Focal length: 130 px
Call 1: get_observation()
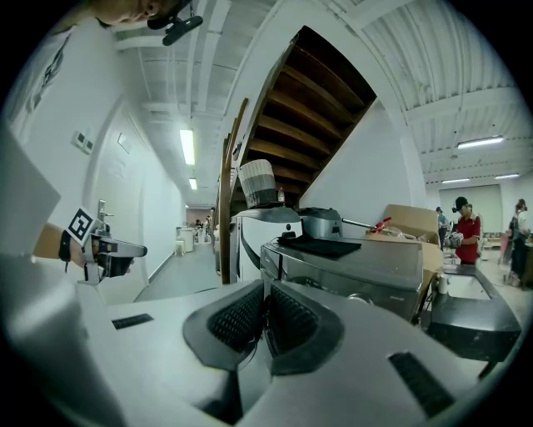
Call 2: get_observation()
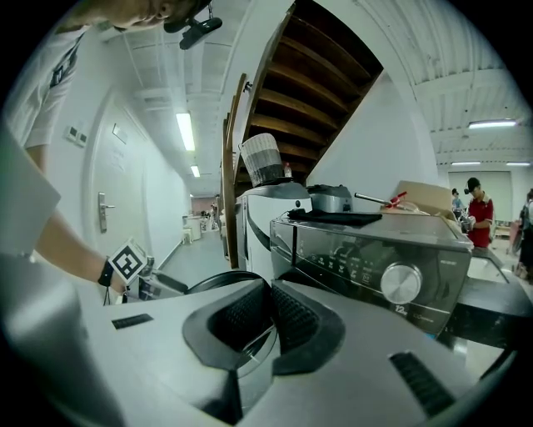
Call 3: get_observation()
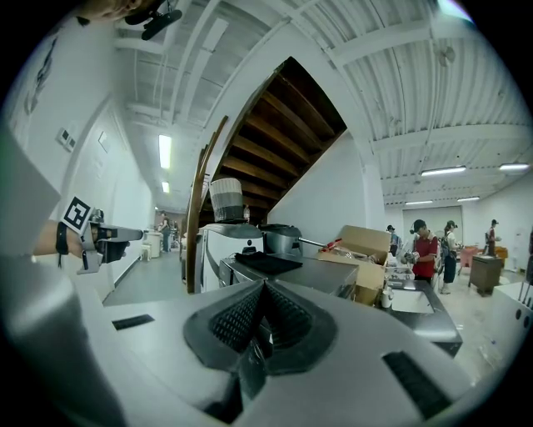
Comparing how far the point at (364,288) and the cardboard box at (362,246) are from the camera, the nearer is the point at (364,288).
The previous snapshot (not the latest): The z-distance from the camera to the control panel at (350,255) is 22 cm.
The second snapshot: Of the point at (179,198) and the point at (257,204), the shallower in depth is the point at (257,204).
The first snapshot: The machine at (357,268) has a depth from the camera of 26 cm.
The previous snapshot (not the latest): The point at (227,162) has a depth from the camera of 171 cm.
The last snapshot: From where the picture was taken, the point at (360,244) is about 121 cm away.
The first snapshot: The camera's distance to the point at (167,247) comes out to 251 cm.
